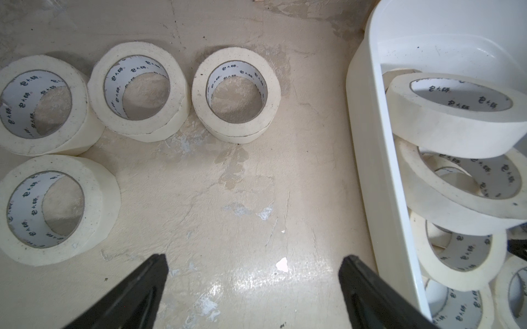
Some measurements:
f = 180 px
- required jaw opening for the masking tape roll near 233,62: 11.2 centimeters
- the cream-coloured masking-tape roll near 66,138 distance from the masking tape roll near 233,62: 21.6 centimeters
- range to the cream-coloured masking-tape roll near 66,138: 21.4 centimeters
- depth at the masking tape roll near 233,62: 24.2 centimeters
